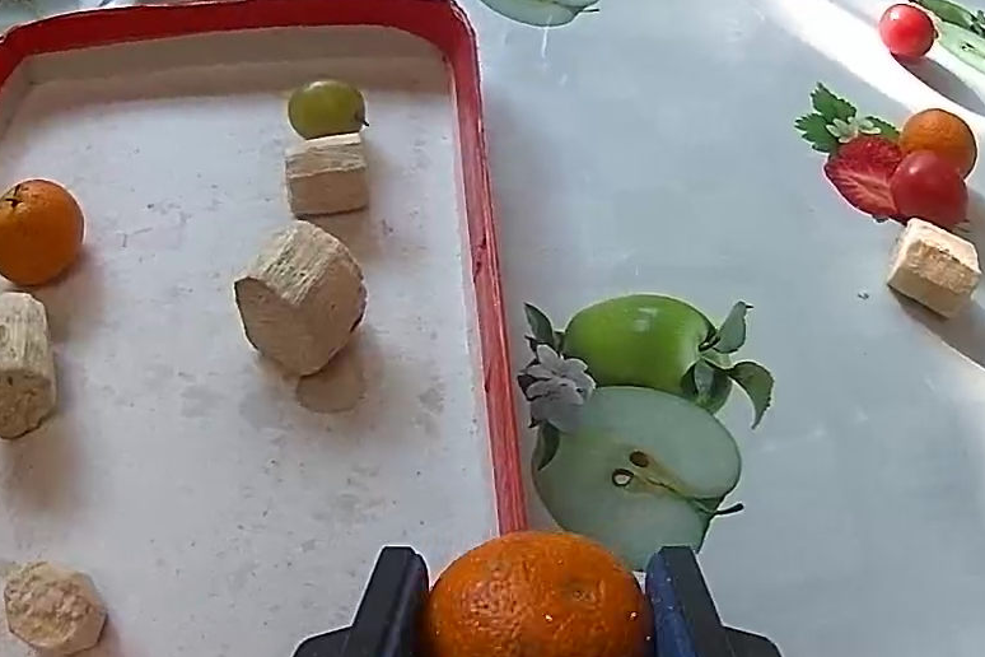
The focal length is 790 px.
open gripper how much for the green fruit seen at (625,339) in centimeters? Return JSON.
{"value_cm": 4.4}
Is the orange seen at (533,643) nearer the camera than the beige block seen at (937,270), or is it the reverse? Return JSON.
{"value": "orange"}
